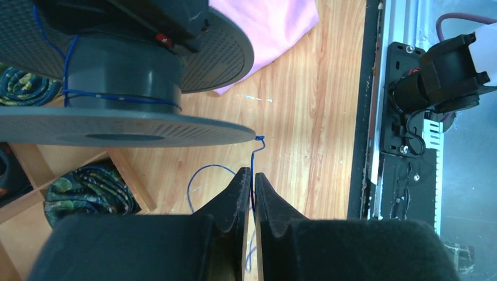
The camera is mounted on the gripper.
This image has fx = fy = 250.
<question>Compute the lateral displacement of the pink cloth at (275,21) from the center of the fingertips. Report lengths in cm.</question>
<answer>3 right</answer>
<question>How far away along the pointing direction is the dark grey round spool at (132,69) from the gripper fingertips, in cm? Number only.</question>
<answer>5</answer>
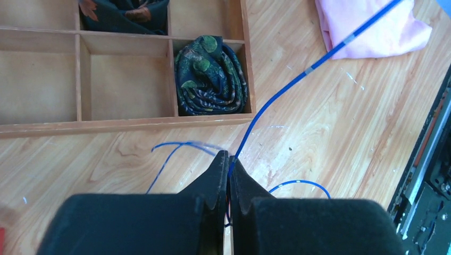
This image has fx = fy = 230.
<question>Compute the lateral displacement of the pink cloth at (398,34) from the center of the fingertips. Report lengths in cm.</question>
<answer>28 right</answer>
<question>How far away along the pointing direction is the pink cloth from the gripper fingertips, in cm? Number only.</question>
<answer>30</answer>
